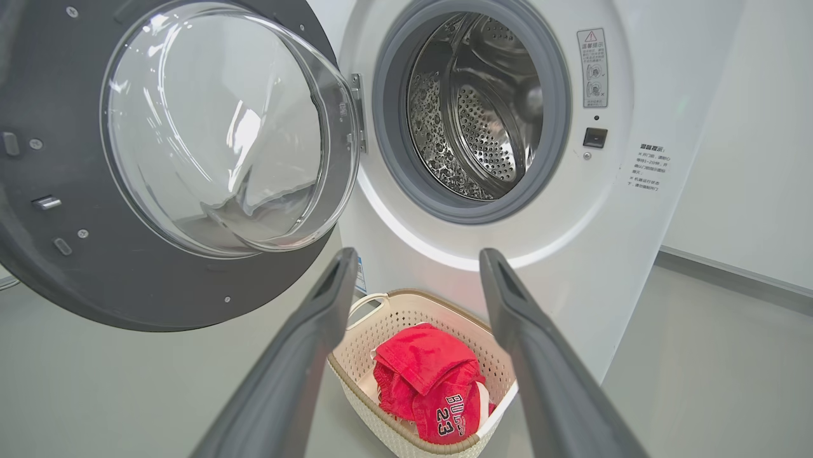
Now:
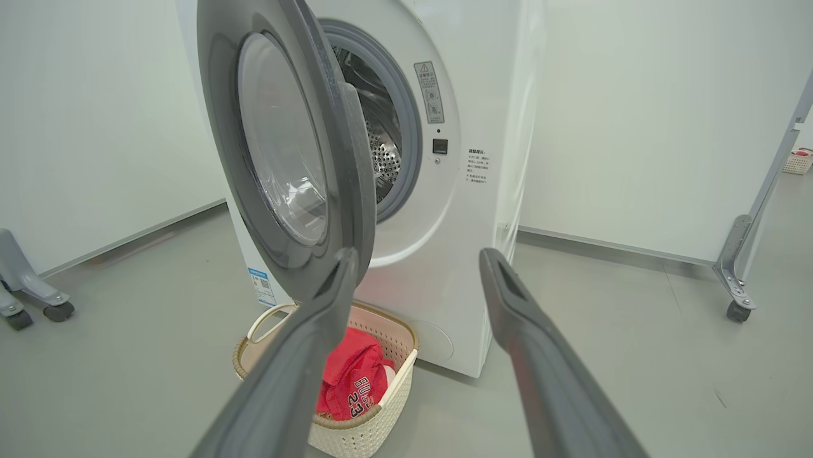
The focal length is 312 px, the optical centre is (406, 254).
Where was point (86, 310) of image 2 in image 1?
hidden
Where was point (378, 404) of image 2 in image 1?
[476, 435]
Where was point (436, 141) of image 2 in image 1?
[590, 131]
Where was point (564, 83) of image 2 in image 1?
[738, 65]
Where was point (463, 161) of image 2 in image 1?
[628, 159]
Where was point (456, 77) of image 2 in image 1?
[642, 47]
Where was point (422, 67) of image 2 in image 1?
[588, 35]
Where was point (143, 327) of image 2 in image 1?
hidden
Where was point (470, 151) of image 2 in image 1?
[642, 147]
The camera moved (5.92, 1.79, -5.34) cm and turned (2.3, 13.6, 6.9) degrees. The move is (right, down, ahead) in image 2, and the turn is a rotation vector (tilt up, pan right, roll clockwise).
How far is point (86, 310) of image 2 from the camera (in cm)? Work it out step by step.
In image 1: hidden, so can't triangulate
Depth by eye: about 84.7 cm
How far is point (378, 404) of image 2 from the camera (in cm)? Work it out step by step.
In image 1: (476, 435)
Lens distortion: small
Corrected for the turn = (476, 435) rotated by (-2.3, -13.6, -6.9) degrees = (423, 441)
Disparity in x = 423 - 378 = 45 px
Pixels from centre = 423 - 406 = 17 px
Depth = (focal length * move right - pixels from centre * move ahead) / disparity = (312 * 5.92 - 17 * (-5.34)) / 45 = (1847.04 - (-90.78)) / 45 = 1937.82 / 45 = 43.1 cm
